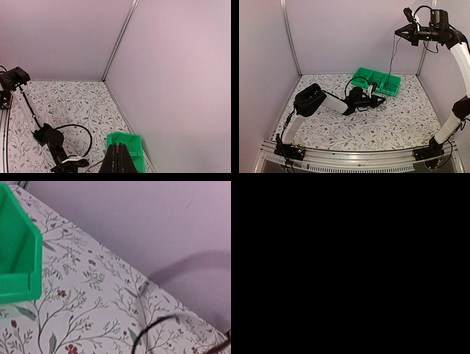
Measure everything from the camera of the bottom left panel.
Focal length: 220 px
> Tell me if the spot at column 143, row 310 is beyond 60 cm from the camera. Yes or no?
no
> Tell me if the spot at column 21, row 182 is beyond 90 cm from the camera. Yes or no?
no
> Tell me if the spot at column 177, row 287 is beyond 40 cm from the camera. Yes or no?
yes
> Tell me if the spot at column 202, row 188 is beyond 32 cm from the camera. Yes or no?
yes
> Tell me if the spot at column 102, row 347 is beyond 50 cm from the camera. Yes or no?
no
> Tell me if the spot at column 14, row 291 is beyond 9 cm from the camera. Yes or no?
yes
